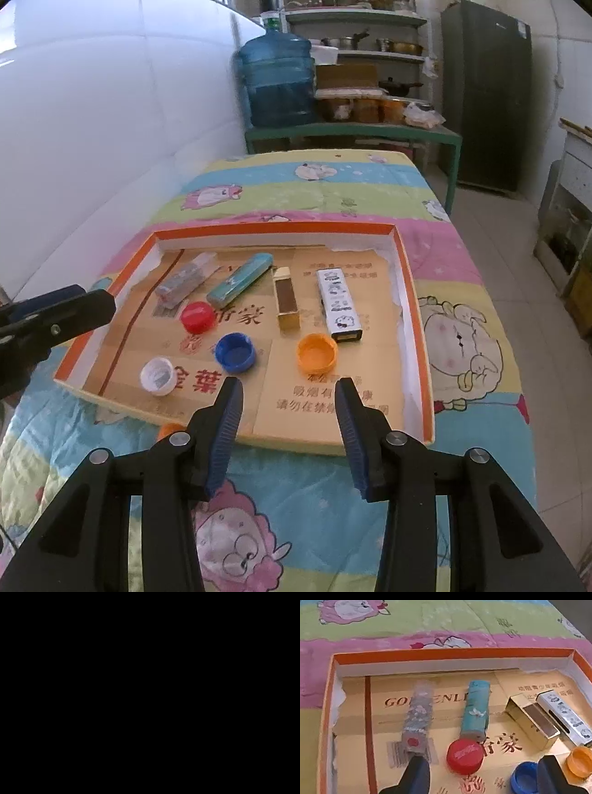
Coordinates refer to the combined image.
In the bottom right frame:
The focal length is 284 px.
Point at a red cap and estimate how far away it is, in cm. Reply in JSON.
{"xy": [465, 756], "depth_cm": 22.1}
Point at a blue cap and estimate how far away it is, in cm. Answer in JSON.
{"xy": [525, 779], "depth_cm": 22.8}
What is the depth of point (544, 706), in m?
0.300
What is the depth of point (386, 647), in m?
0.342
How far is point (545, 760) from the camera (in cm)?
11.2
